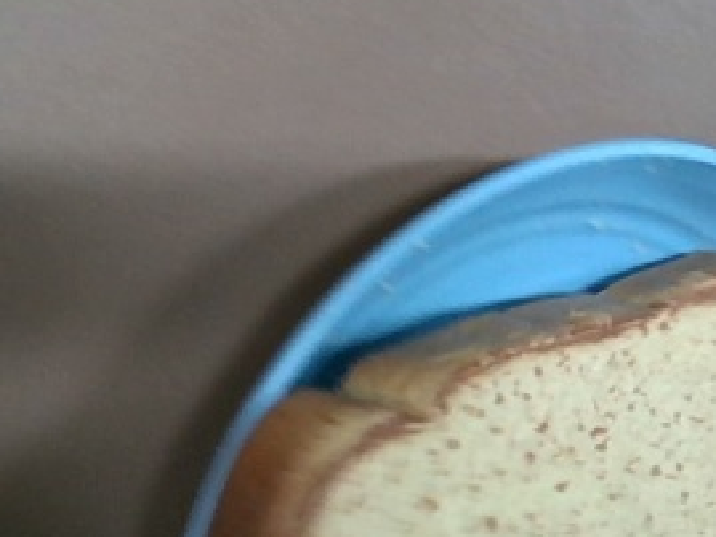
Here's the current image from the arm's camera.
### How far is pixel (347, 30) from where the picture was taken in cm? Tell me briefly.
I'd say 20.0 cm.

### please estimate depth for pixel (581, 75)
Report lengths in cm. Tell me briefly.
I'd estimate 22.8 cm.

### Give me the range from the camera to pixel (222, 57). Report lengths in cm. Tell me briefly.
18.9 cm.

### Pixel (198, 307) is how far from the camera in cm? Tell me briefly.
19.3 cm, roughly.

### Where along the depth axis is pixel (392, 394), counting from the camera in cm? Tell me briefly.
Close to 18.6 cm.

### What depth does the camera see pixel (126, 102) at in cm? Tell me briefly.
I'd say 18.2 cm.

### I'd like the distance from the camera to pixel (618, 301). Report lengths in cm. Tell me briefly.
The camera is 20.7 cm from pixel (618, 301).

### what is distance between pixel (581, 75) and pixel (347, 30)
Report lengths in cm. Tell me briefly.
Looks like 5.8 cm.

